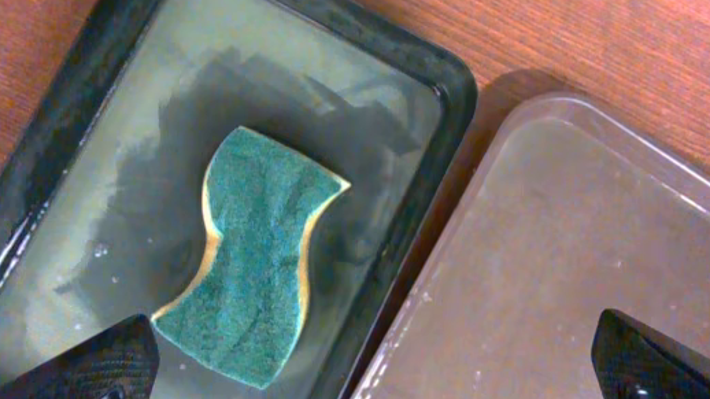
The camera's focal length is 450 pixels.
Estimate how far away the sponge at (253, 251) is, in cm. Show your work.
Real size ≈ 11.3 cm
Edge pixels: (210, 367), (291, 150)
Size in pixels = √((291 - 210)² + (367 - 150)²) = 232 px
Distance from the camera = focal length × real size / size in pixels = 450 × 11.3 / 232 = 21.9 cm
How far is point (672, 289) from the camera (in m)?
0.29
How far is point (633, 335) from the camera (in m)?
0.08
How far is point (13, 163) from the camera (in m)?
0.22
